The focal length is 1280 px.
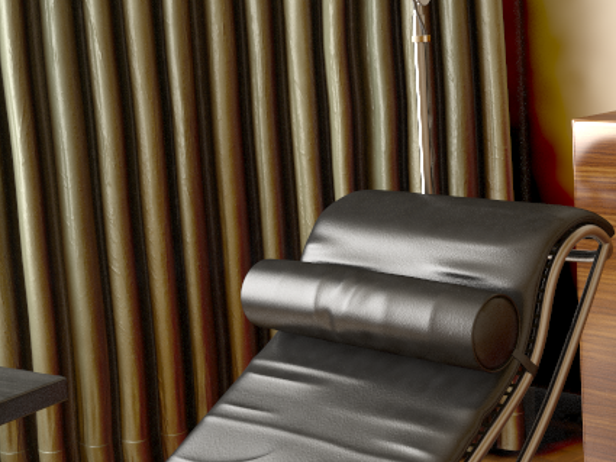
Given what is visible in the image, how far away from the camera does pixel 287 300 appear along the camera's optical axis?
232 cm

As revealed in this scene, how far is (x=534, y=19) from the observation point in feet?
10.7

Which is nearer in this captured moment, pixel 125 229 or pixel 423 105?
pixel 423 105

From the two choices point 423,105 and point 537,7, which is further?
point 537,7

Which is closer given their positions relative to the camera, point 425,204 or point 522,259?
point 522,259

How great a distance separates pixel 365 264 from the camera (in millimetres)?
2378

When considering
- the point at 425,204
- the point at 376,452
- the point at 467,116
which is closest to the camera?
the point at 376,452

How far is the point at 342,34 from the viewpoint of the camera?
3.12 m

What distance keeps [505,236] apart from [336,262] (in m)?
0.37

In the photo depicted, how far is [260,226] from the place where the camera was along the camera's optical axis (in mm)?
3340

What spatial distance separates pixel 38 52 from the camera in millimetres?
3179

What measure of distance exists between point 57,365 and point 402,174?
3.17 feet

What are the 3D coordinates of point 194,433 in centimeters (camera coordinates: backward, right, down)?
(-234, -20, 36)

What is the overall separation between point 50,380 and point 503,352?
87cm

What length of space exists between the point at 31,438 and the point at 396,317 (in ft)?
4.90

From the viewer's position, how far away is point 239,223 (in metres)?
3.26

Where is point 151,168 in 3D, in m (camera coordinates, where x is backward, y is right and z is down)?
(-3.18, -0.38, -0.15)

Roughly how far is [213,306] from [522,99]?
0.97 metres

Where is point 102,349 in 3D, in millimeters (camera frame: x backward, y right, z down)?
(-3240, -499, 290)

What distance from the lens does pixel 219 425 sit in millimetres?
2331

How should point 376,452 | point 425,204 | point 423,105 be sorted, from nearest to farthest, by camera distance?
point 376,452 < point 425,204 < point 423,105

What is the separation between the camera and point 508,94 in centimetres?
335

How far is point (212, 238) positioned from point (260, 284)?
0.95m
